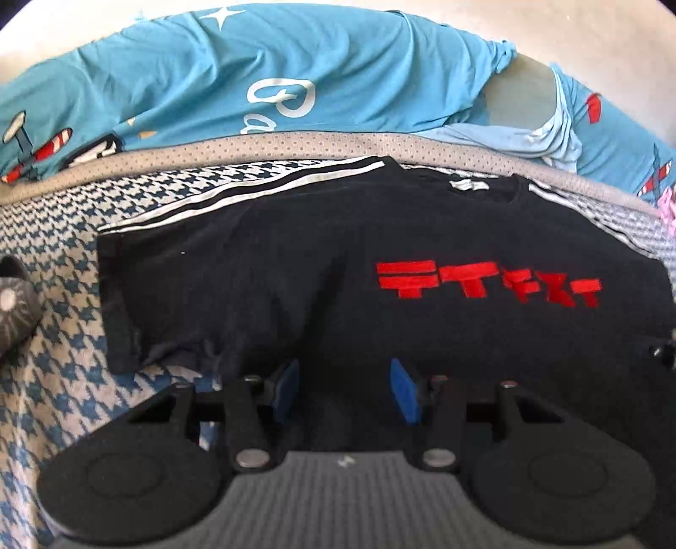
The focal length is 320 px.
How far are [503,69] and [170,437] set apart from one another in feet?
1.500

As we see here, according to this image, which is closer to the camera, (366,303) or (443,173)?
(366,303)

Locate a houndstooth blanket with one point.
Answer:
(55, 338)

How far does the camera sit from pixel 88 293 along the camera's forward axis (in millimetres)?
171

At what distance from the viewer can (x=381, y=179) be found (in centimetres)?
26.1

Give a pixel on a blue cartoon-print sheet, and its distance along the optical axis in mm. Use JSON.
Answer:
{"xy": [296, 72], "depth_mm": 270}

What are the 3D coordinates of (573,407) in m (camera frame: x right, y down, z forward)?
(0.143, 0.073, 0.150)

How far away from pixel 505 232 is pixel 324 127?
212mm

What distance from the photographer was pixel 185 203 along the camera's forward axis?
22.4cm

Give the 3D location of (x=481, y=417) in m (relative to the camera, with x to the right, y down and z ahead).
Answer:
(0.042, 0.039, 0.086)

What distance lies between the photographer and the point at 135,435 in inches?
2.29

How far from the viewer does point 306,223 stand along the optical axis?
217mm

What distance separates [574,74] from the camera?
13.19 inches

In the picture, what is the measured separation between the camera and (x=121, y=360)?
0.133 meters

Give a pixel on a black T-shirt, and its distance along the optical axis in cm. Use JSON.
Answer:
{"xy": [321, 270], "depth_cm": 19.1}

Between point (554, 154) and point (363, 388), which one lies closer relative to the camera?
point (363, 388)

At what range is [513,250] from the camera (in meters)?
0.231

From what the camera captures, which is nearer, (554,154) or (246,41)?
(246,41)

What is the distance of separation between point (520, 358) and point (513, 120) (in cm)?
33.0

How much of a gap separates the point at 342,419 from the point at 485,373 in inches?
3.39
